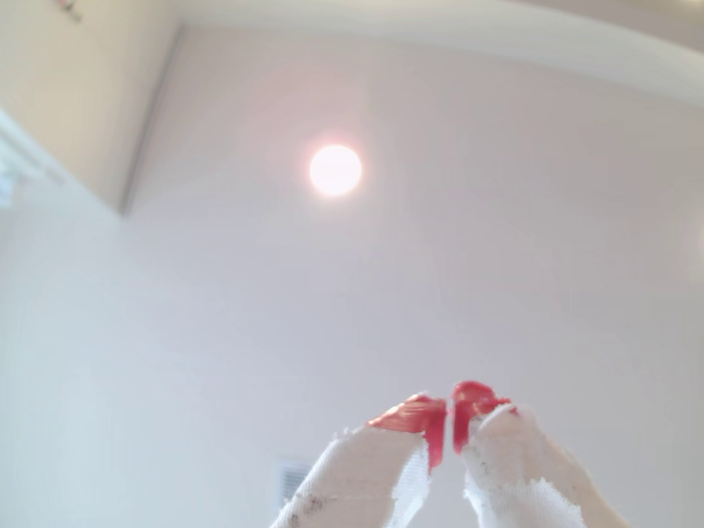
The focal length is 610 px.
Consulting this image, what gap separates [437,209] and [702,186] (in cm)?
53.5

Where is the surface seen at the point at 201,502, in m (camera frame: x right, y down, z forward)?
(-0.277, 0.425, 0.980)

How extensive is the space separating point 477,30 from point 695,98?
0.470 metres

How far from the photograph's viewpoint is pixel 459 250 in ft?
3.307

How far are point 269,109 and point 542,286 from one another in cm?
57.5

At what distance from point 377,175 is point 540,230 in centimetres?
29.5

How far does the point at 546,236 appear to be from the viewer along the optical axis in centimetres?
100.3

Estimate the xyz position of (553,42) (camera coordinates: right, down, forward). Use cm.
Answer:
(35.1, -40.1, 96.8)

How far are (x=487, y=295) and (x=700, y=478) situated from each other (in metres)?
0.569

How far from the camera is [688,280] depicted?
38.48 inches

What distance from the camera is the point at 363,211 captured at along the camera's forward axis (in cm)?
102.7

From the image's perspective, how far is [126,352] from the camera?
102.3 centimetres

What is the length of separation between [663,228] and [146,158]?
97.3cm

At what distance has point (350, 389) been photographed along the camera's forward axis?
3.246 ft

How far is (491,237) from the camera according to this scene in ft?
3.307

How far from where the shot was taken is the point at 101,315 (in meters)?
1.035

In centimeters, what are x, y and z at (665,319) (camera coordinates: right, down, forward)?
(56.3, 10.0, 97.1)

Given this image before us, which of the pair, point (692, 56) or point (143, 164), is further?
point (143, 164)

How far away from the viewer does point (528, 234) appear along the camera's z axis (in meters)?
1.005
